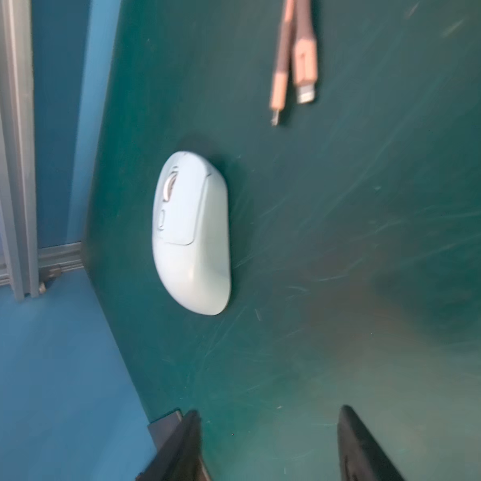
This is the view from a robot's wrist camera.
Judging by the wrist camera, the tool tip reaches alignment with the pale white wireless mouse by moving up.
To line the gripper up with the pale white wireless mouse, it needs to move two inches left.
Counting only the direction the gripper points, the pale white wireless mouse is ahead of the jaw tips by four inches.
